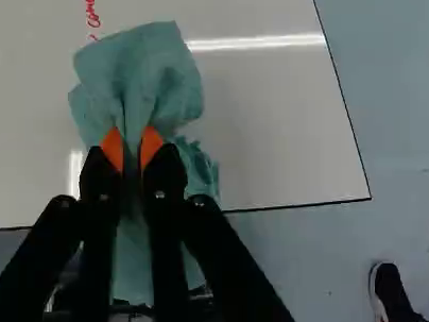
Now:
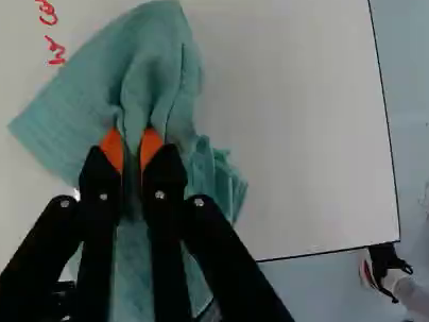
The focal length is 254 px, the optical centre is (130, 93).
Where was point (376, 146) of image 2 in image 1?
[337, 120]
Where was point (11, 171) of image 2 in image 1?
[57, 127]
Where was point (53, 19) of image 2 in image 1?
[97, 24]
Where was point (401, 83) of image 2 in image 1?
[392, 130]
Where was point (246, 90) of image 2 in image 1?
[235, 76]
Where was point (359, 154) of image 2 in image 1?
[325, 126]
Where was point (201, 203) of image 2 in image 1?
on the gripper
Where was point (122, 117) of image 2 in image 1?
moved
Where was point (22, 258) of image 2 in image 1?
on the gripper
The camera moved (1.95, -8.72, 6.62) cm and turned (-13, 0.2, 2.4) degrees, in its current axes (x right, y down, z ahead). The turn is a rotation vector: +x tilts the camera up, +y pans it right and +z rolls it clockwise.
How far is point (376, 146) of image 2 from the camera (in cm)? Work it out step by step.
Same point in image 1: (337, 120)
Lens distortion: too large to triangulate
Estimated depth: about 21.0 cm
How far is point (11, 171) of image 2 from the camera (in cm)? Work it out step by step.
Same point in image 1: (57, 127)
Lens distortion: small
Without the rotation = (57, 127) rotated by (13, -0.2, -2.4) degrees = (57, 72)
Parallax in y = 72 - 171 = -99 px
Pixels from centre = 72 - 93 = -21 px
Depth = (focal length * move down - pixels from centre * move ahead) / parallax = (254 * (-8.72) - (-21) * 6.62) / (-99) = (-2214.88 - (-139.02)) / (-99) = -2075.86 / (-99) = 21.0 cm
